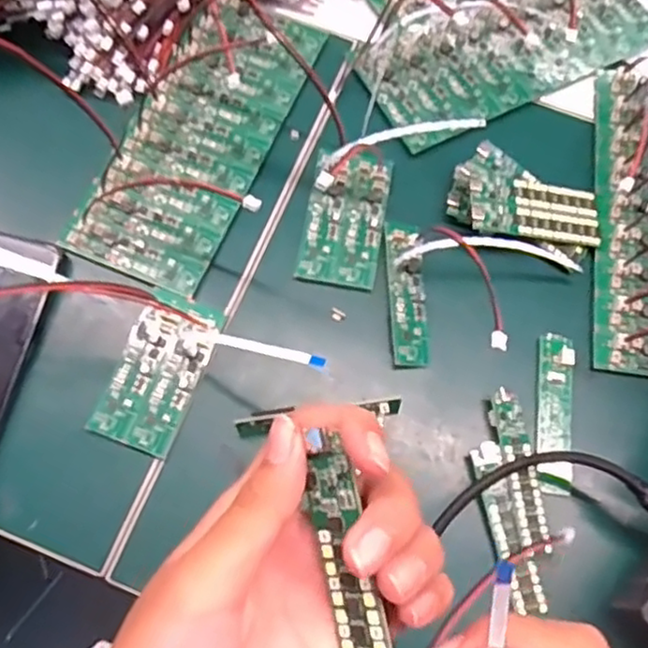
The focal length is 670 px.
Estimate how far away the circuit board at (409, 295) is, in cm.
36.5
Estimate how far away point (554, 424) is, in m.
0.34
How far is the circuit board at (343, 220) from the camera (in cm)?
38.0
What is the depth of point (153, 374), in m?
0.35
